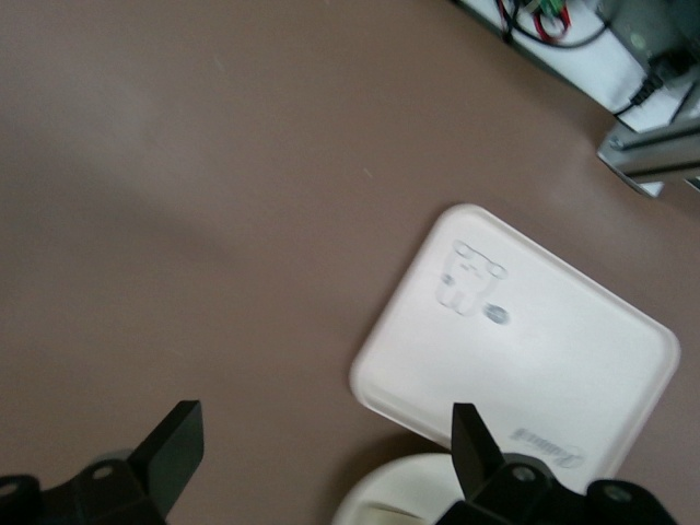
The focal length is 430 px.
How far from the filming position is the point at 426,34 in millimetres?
395

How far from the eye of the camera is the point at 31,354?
36.6 centimetres

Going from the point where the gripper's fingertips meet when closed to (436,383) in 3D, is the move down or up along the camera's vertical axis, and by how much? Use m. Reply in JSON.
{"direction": "down", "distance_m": 0.053}

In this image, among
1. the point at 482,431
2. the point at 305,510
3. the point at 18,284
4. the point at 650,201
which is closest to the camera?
the point at 482,431

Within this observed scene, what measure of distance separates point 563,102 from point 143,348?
46.7 cm

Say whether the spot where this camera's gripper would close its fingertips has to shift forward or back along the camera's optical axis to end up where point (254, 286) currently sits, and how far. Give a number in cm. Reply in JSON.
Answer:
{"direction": "forward", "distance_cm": 22.6}

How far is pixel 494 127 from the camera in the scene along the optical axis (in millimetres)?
412

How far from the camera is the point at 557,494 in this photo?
10.1 cm

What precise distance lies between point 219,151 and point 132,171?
2.98 inches

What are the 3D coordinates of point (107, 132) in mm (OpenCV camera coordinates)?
(-211, -115, 361)

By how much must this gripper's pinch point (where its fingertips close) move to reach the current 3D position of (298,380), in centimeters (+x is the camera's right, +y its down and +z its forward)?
(-4.2, 4.5, 24.0)

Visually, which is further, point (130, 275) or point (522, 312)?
point (522, 312)

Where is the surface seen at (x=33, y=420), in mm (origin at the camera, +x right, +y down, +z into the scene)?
(-282, 135, 370)

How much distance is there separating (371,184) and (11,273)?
32.2 cm

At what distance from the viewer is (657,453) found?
473 millimetres

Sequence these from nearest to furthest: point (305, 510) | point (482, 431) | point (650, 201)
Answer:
point (482, 431) < point (305, 510) < point (650, 201)

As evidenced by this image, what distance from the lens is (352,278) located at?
0.404 meters

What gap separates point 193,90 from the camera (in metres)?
0.368

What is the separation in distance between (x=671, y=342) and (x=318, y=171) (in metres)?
0.423

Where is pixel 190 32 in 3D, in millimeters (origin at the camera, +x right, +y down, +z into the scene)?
(-141, -203, 364)

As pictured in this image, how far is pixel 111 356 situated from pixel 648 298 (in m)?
0.543

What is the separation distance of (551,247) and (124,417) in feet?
1.453

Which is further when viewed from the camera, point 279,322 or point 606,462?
point 606,462

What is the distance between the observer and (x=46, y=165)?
14.00 inches

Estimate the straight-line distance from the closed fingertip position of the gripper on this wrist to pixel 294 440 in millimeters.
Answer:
269

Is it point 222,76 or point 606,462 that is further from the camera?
point 606,462

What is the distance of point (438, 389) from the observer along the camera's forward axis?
423mm
